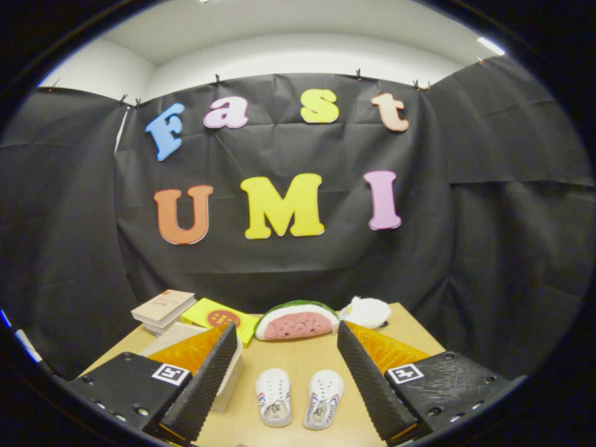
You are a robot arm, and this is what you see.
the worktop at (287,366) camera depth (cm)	46.0
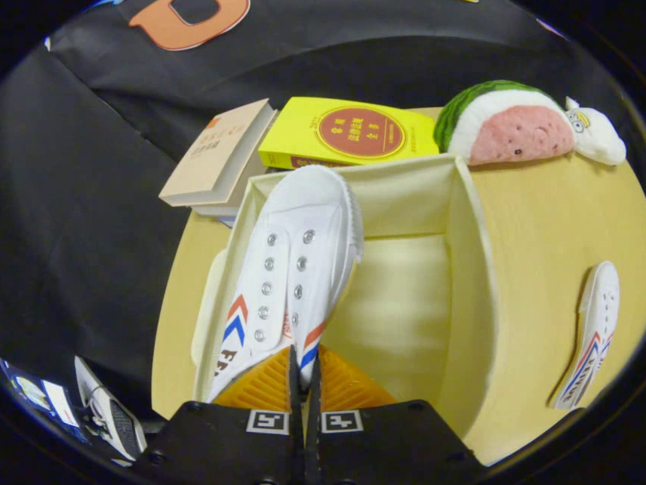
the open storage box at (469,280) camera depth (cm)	16.1
